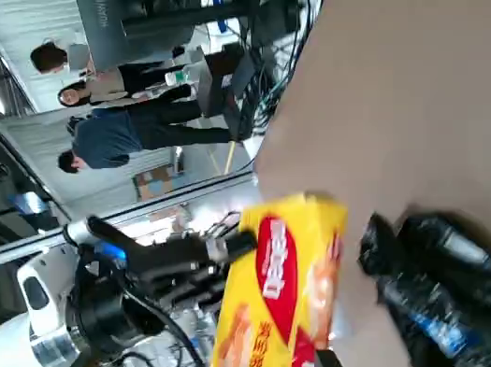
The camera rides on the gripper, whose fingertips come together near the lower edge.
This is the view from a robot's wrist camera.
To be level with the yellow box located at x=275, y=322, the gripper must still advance 8.2 centimetres.
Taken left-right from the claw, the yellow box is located 3.9 centimetres right.
